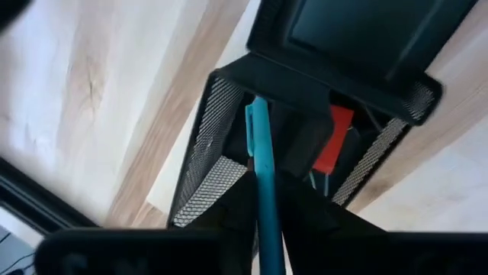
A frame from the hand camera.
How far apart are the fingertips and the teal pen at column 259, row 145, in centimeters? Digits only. 2.1
